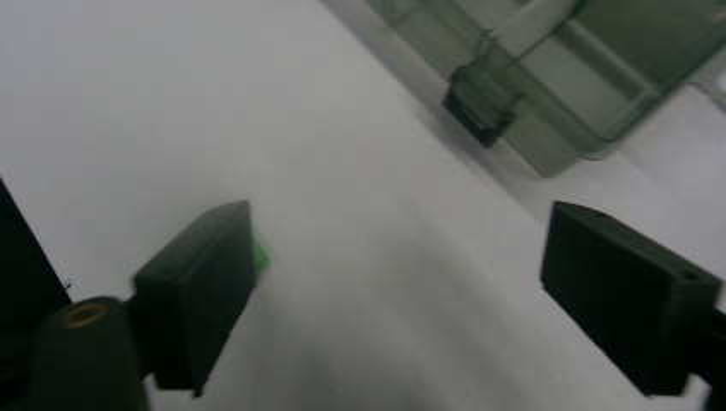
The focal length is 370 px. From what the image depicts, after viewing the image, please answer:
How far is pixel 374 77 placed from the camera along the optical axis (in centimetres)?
16.4

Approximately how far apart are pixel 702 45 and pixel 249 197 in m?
0.174

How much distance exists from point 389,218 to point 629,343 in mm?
92

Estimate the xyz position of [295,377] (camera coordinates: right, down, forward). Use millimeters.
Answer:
(-25, 64, 136)

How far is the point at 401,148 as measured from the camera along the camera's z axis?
0.156m

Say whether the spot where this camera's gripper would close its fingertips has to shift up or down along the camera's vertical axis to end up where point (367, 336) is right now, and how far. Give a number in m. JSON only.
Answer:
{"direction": "down", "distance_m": 0.042}

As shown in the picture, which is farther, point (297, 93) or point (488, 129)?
point (297, 93)

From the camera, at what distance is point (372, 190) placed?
0.498 feet

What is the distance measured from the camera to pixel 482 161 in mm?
152

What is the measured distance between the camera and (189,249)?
0.071m

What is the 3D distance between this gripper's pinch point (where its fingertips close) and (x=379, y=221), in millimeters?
36

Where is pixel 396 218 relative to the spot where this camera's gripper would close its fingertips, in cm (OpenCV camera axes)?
(0.5, -0.1, 3.6)

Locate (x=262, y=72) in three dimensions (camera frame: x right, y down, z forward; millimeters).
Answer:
(-45, -59, 167)

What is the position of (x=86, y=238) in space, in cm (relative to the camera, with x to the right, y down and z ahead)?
(-11.4, 1.4, 15.3)

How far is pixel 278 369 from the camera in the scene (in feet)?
0.451

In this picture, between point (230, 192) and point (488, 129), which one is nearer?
point (488, 129)

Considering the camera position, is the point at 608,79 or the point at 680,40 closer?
the point at 680,40

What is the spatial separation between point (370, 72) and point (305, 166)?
0.168 feet

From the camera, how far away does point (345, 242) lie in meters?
0.147

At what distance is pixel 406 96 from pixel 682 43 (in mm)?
100

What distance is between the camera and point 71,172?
16.1cm

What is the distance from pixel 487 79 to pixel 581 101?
60mm

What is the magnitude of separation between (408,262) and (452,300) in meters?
0.022

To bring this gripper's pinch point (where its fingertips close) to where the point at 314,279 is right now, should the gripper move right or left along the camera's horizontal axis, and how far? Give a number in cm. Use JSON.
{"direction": "left", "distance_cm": 2.7}

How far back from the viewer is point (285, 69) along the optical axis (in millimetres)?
167
